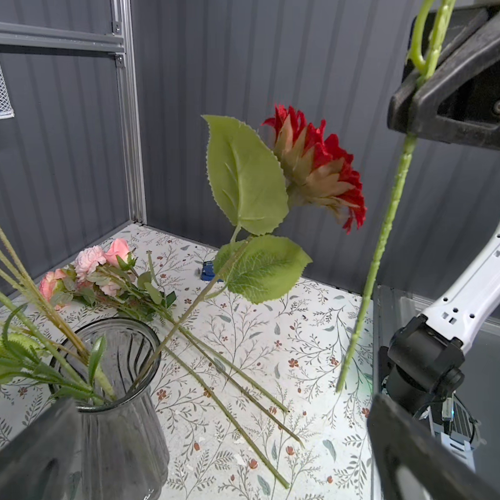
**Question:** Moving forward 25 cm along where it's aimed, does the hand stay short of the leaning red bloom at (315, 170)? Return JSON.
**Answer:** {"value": false}

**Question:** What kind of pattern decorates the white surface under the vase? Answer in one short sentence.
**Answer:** It has a printed pattern of leafy sprigs and small flowers.

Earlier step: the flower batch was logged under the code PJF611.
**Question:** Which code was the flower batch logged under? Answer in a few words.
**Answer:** The code PJF611

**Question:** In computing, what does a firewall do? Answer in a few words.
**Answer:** Filters network traffic

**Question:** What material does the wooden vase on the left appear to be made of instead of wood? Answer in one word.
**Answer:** Glass

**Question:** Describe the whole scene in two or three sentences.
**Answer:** A clear ribbed vase holding several stems, including one with a red flower, stands on a white patterned surface. More flowers with pink blooms lie behind it, and another gripper at the upper right holds a green stem. Dark grey panelled walls enclose the area, and part of a white and black robot arm shows on the right.

